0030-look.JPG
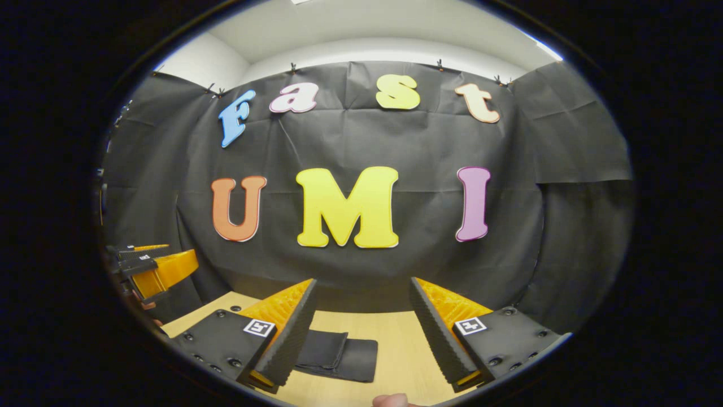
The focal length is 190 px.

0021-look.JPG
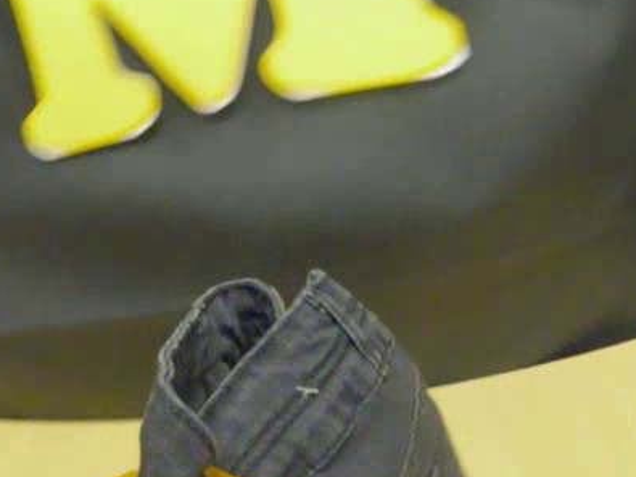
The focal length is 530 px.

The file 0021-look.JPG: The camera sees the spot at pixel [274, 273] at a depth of 0.417 m.
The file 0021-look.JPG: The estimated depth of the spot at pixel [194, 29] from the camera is 0.330 m.
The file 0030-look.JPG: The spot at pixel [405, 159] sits 0.566 m from the camera.
